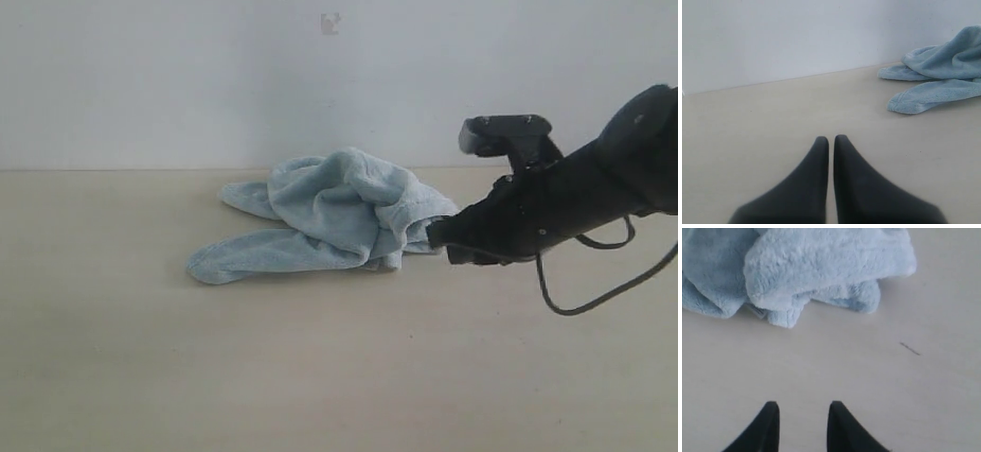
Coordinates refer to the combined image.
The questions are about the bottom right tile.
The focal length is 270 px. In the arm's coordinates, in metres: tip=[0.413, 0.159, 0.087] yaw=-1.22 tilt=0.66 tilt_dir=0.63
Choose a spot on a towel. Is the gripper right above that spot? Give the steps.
Towel: at (812, 266)
Where the gripper would land: (828, 424)
Gap right in the picture ≈ -0.001 m
Gap up in the picture ≈ 0.090 m
Picture right, in the arm's axes = (cos(yaw), sin(yaw)) = (cos(-1.22), sin(-1.22)) = (0.344, -0.939)
Picture up, in the arm's axes = (-sin(yaw), cos(yaw)) = (0.939, 0.344)
Move = gap right × picture right + gap up × picture up = -0.001 × (0.344, -0.939) + 0.090 × (0.939, 0.344) = (0.084, 0.032) m
Target = tip + move = (0.413, 0.159) + (0.084, 0.032) = (0.497, 0.191) m
Distance to move = √(0.084² + 0.032²) = 0.090 m
Lined up (within 0.02 m)? 0.090 ≥ 0.02, so no
